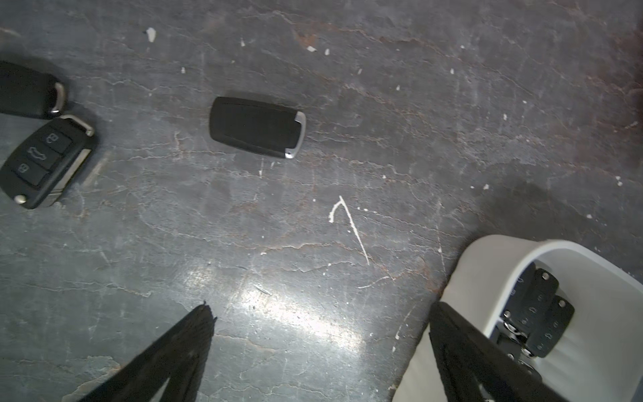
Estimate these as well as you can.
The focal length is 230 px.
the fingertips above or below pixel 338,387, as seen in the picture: above
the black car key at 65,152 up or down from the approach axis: up
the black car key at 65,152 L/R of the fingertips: left
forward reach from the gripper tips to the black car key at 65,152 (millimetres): 97
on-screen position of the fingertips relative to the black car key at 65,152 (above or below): below
